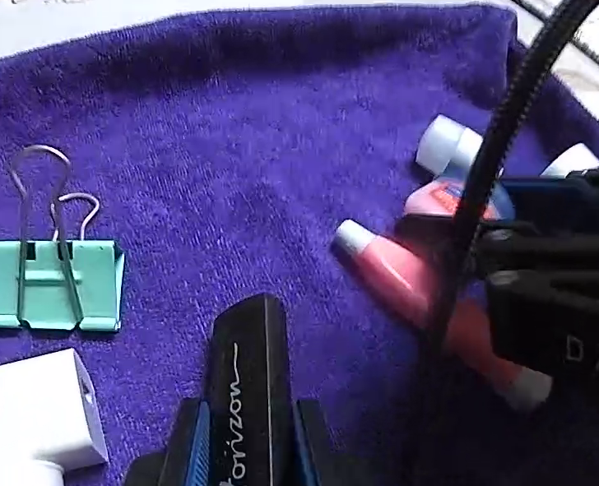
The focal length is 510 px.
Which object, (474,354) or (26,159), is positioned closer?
(474,354)

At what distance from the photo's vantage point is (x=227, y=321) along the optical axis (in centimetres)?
13.1

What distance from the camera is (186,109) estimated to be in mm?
202

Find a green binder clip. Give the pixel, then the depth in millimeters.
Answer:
(54, 283), 133 millimeters

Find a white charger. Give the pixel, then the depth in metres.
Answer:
(30, 423), 0.097 metres

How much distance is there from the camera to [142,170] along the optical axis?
180mm

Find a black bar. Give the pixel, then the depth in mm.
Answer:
(248, 365), 120 mm

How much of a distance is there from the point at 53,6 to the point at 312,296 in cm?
24.0

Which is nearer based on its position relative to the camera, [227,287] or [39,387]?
[39,387]

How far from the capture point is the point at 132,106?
0.193 m

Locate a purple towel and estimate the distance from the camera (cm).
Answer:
(190, 127), 19.8 cm

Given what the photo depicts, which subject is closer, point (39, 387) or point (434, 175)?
point (39, 387)

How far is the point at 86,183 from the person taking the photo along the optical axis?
172 millimetres

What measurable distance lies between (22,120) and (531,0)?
0.401m

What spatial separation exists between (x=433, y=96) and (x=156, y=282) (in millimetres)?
166

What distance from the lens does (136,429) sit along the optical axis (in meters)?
0.127

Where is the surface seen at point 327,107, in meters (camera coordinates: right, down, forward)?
(0.013, -0.060, 0.219)

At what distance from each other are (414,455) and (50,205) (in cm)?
14.6

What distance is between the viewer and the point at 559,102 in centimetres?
22.2

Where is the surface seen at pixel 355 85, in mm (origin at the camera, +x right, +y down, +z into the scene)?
(27, -75, 232)

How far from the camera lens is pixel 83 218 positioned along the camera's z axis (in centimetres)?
16.4
